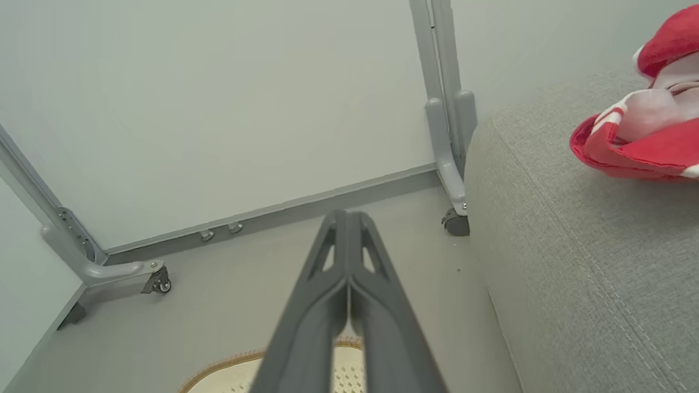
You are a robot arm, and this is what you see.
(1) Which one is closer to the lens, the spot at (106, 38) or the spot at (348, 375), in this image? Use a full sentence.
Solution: Between the spot at (106, 38) and the spot at (348, 375), the one more in the foreground is the spot at (348, 375).
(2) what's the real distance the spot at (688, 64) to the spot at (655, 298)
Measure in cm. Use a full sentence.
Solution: The real-world distance between the spot at (688, 64) and the spot at (655, 298) is approximately 17.0 centimetres.
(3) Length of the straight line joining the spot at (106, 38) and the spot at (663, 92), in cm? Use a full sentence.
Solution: The distance separating the spot at (106, 38) and the spot at (663, 92) is roughly 89.6 centimetres.
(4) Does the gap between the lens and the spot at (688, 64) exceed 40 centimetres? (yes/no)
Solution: No.
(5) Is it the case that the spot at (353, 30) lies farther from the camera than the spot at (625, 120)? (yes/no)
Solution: Yes.
